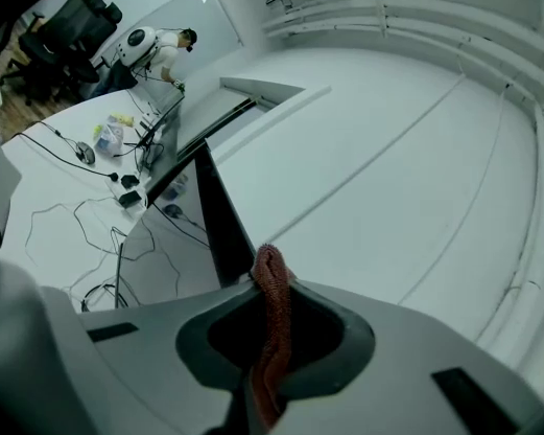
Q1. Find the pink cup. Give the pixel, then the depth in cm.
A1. Not visible.

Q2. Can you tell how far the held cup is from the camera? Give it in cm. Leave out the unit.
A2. Held cup not found.

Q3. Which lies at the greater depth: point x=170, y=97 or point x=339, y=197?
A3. point x=170, y=97

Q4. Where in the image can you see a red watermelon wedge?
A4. Red watermelon wedge not visible.

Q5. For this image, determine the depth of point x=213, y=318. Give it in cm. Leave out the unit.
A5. 6

